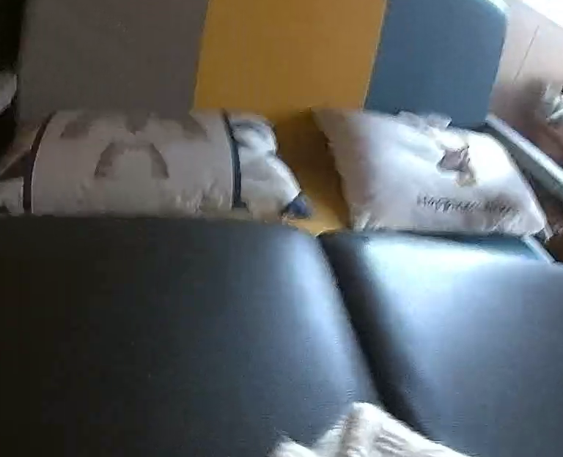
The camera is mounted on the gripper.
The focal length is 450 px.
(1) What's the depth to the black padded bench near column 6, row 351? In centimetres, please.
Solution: 26.0 centimetres.
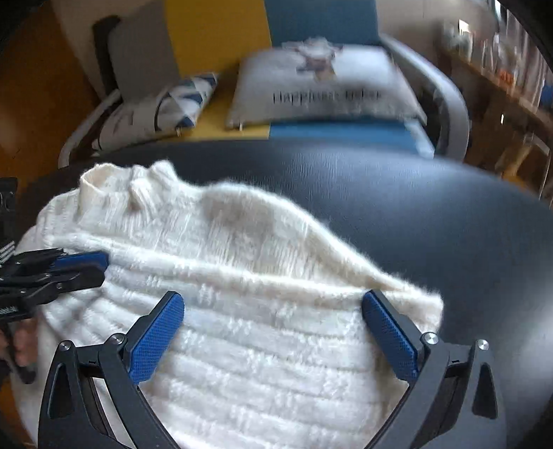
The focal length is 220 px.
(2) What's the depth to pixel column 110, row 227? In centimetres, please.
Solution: 16.0 centimetres.
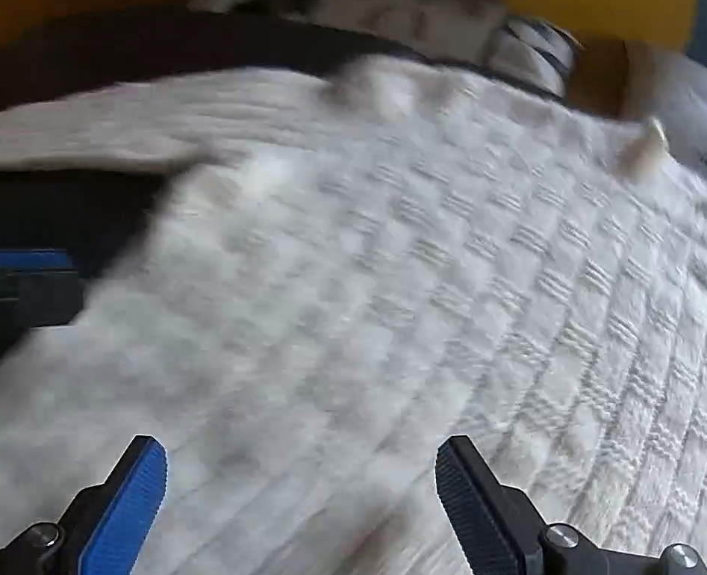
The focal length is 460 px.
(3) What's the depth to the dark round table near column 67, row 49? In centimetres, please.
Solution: 46.3 centimetres.
